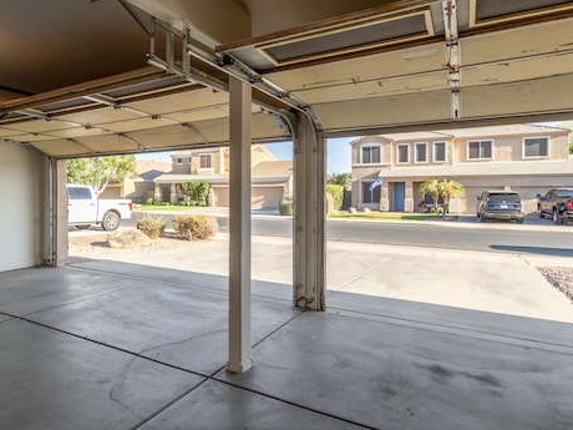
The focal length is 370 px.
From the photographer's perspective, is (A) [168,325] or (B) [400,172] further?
(B) [400,172]

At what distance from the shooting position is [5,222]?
21.1 feet

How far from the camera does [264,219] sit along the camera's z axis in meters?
18.3

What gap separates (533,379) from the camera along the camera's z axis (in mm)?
3287

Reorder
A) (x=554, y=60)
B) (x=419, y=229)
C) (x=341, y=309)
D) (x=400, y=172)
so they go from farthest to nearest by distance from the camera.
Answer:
(x=400, y=172)
(x=419, y=229)
(x=341, y=309)
(x=554, y=60)

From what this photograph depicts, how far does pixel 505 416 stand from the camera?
2.71 metres

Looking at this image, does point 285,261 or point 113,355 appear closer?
point 113,355

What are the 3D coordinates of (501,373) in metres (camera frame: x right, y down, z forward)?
(1.74, 1.29, 3.38)

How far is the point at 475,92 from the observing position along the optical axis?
372 cm

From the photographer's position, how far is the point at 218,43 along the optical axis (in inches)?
111

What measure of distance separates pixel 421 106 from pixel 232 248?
2.48 metres

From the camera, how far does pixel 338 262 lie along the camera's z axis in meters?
8.34

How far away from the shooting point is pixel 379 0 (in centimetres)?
308

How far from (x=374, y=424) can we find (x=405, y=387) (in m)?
0.62

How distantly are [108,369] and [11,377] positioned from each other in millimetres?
737

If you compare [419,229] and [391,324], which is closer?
[391,324]

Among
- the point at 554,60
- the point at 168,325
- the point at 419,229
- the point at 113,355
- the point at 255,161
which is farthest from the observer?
the point at 255,161

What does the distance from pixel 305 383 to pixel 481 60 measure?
105 inches

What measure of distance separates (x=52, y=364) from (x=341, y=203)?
21505 mm

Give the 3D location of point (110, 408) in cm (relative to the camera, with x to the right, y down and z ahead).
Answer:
(-121, 132, 248)

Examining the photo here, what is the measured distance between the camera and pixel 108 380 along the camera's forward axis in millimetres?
2848

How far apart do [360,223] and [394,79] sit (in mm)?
13805

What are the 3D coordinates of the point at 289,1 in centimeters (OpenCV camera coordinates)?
(2, -178, 307)
